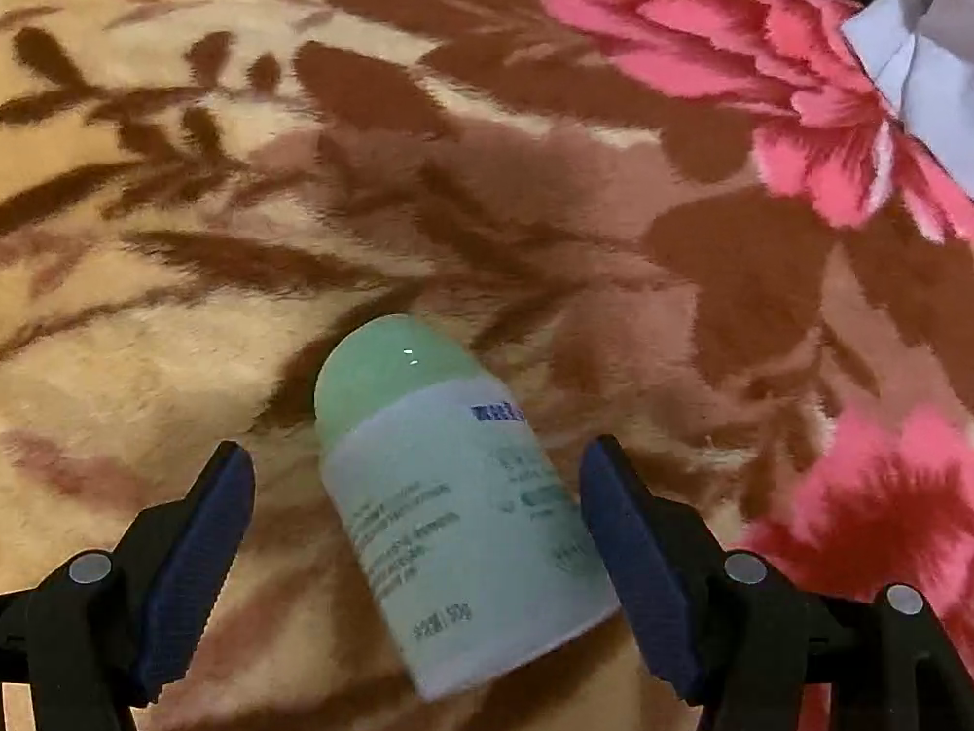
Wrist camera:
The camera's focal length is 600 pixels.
Set the gripper width for the frosted white bottle located at [473, 547]: how wide is it in centimeters? Write numbers in words.
four centimetres
In this picture, how far from the camera is the tan blanket located at [46, 275] in centimeters? Write numbers in words.
seventeen centimetres
What distance separates the frosted white bottle located at [473, 547] from the camera in centimeters? Write numbers in words.
ten centimetres
